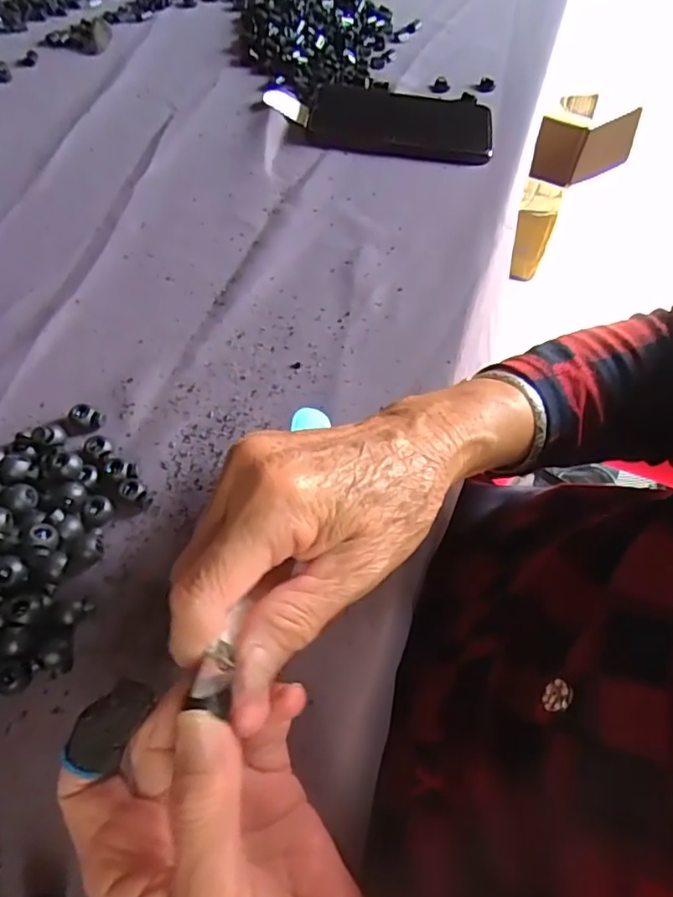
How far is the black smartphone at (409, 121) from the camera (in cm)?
51.5
